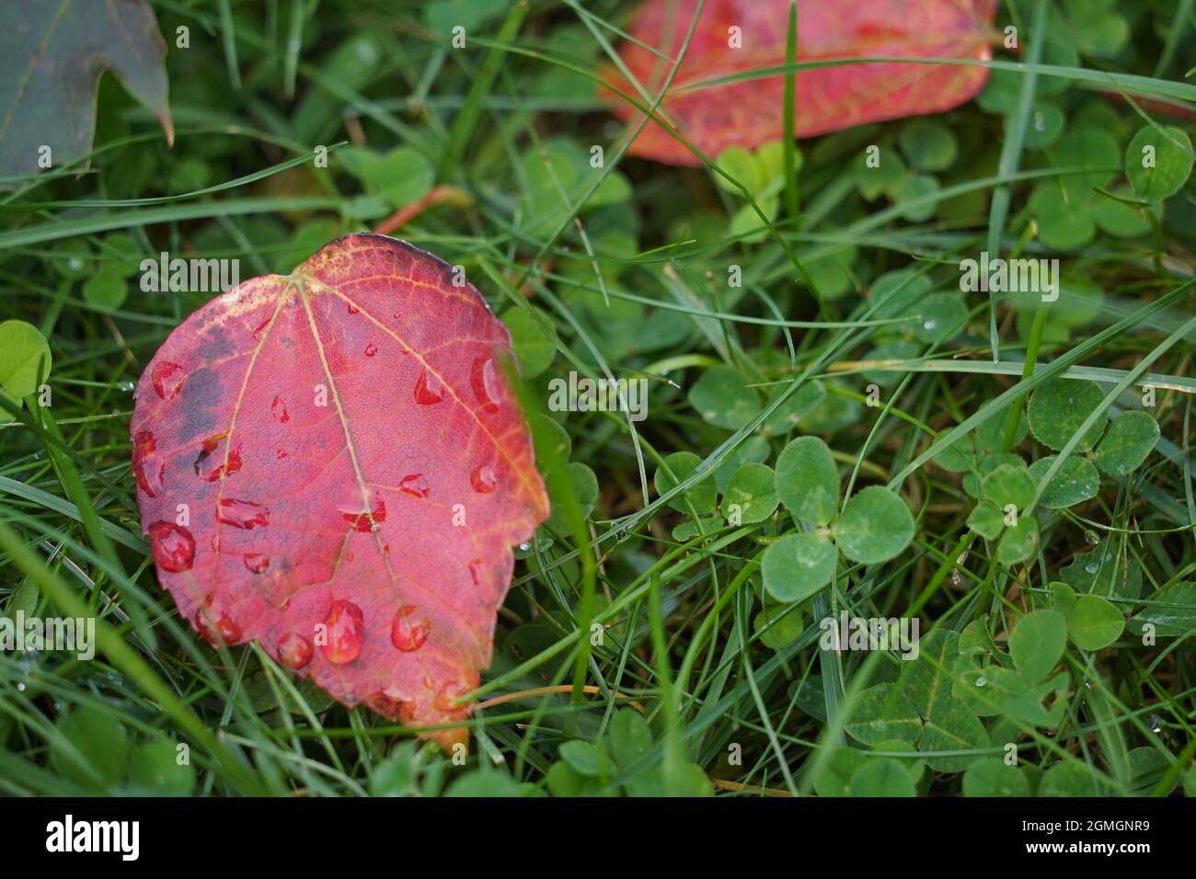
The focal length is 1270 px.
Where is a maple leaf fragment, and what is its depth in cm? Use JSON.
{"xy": [341, 475], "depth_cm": 15.8}
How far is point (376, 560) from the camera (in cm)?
15.5
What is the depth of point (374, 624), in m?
0.153
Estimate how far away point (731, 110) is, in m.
0.206
